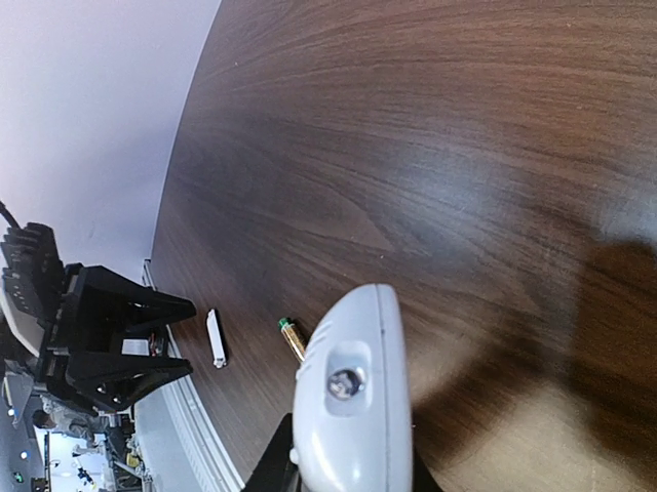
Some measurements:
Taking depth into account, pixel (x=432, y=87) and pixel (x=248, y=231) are 20.3 cm apart.
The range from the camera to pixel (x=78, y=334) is 17.8 cm.
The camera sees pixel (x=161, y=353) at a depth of 50.5 cm.
